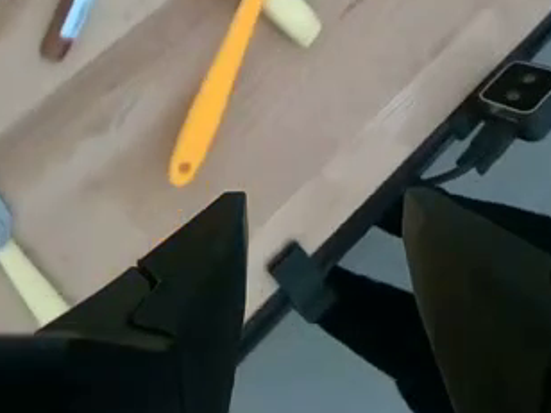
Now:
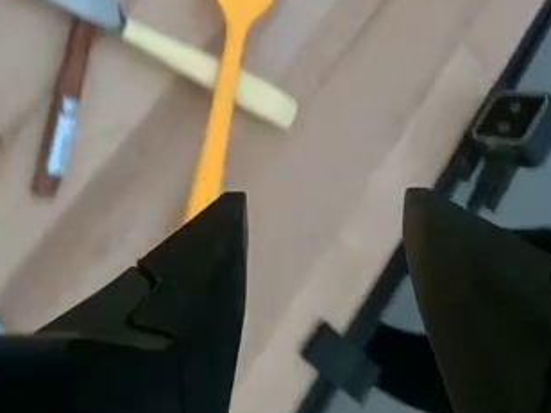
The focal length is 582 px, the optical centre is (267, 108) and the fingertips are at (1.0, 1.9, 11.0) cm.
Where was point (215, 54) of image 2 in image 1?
out of view
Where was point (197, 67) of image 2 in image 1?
out of view
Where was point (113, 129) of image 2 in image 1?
[135, 4]
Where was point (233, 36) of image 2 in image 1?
out of view
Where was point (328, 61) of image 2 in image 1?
out of view
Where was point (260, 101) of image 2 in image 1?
[286, 12]
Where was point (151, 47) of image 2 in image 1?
out of view
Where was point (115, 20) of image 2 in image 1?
out of view
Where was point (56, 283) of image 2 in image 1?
[48, 150]
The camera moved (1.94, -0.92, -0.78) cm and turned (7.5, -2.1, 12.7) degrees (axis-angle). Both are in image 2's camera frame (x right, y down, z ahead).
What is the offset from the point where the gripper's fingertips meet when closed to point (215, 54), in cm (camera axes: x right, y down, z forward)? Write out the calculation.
In image 1: out of view, so can't triangulate
Estimated depth ≈ 32.5 cm
Right of the camera = (x - centre x) × depth / focal length = (215 - 267) × 32.5 / 582 = -2.9 cm
Down from the camera = (y - centre y) × depth / focal length = (54 - 108) × 32.5 / 582 = -3.0 cm
Offset = (right, down, depth) - fingertips = (-2.9, -3.0, 32.5) - (1.0, 1.9, 11.0) = (-3.9, -4.9, 21.5) cm
Between the fingers? no
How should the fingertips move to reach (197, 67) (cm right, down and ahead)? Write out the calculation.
In image 1: out of view, so can't triangulate
Estimated depth ≈ 30.6 cm
Right of the camera = (x - centre x) × depth / focal length = (197 - 267) × 30.6 / 582 = -3.7 cm
Down from the camera = (y - centre y) × depth / focal length = (67 - 108) × 30.6 / 582 = -2.2 cm
Offset = (right, down, depth) - fingertips = (-3.7, -2.2, 30.6) - (1.0, 1.9, 11.0) = (-4.7, -4.1, 19.6) cm
Between the fingers? no
